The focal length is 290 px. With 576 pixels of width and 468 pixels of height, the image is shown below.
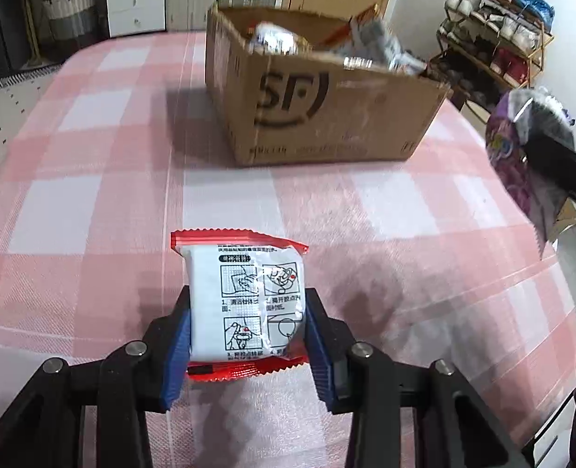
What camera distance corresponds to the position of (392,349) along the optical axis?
0.679ft

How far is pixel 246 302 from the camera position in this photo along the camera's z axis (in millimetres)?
110

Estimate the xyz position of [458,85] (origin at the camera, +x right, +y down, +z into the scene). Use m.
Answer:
(1.275, -1.028, 1.604)

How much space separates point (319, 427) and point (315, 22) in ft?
1.481

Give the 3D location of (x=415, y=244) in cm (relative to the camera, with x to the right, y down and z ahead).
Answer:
(13.0, 1.1, 27.3)

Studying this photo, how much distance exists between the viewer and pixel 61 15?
41.81 inches

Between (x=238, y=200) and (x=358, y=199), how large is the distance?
0.400 ft

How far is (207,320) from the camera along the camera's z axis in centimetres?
10.4

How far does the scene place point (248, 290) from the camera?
0.369ft

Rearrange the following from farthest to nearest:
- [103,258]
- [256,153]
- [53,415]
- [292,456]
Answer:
[256,153] → [103,258] → [292,456] → [53,415]

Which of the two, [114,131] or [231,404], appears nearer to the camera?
[231,404]

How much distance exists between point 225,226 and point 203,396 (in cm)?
13.7

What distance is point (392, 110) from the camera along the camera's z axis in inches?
10.39

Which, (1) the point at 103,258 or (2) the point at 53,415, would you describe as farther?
(1) the point at 103,258

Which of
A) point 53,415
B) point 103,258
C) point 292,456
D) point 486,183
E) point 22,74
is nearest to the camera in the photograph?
point 53,415

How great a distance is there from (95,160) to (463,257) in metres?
0.415

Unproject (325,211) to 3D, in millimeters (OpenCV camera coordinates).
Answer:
(35, -21, 270)

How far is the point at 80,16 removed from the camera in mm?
1184

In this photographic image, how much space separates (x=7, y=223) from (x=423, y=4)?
3095 millimetres

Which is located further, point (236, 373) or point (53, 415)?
point (236, 373)

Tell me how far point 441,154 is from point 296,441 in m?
0.412

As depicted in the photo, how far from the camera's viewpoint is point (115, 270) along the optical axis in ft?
0.630

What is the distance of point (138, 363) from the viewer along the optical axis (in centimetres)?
6.9
